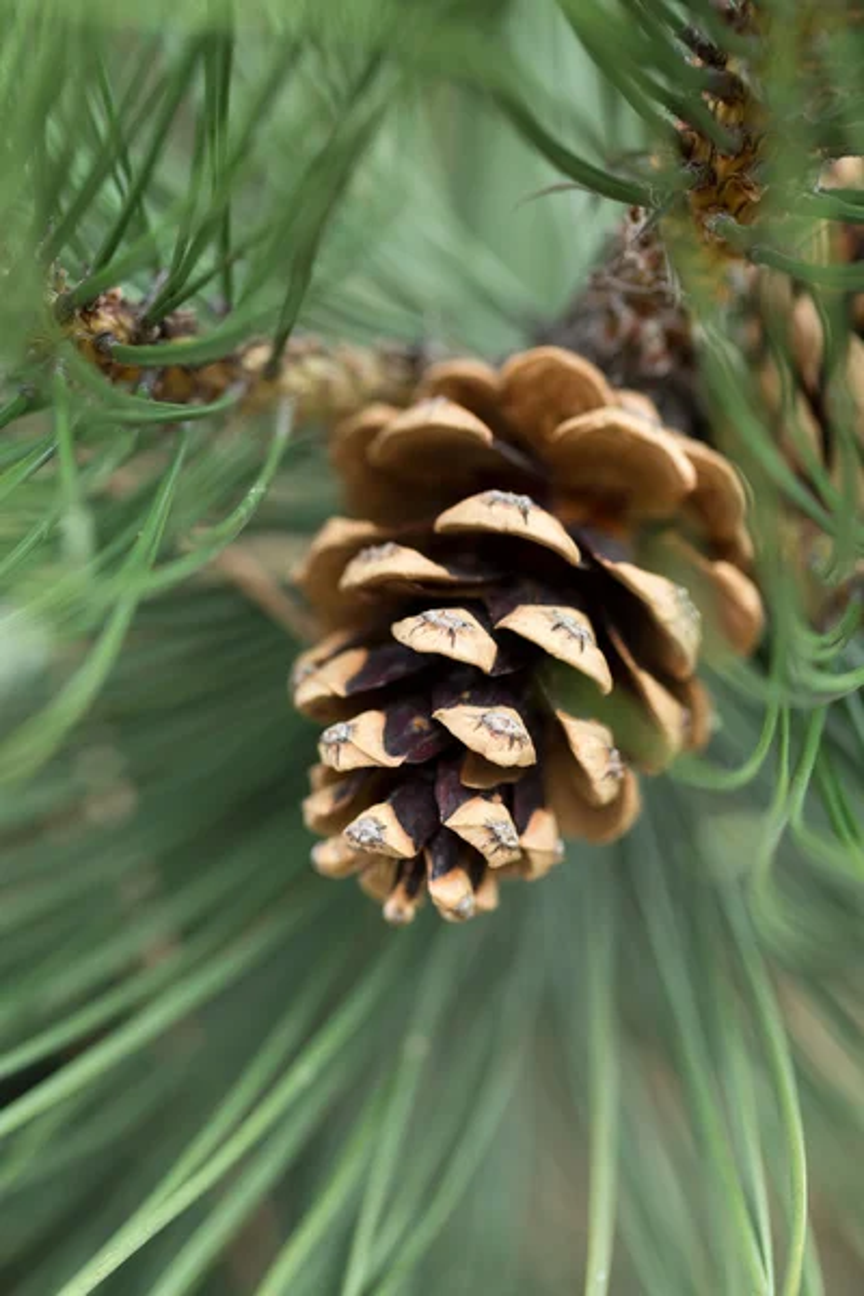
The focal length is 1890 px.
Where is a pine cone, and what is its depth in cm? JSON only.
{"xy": [510, 625], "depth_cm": 19.6}
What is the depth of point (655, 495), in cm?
21.4
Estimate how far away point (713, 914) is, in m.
0.25
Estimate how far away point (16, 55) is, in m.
0.17
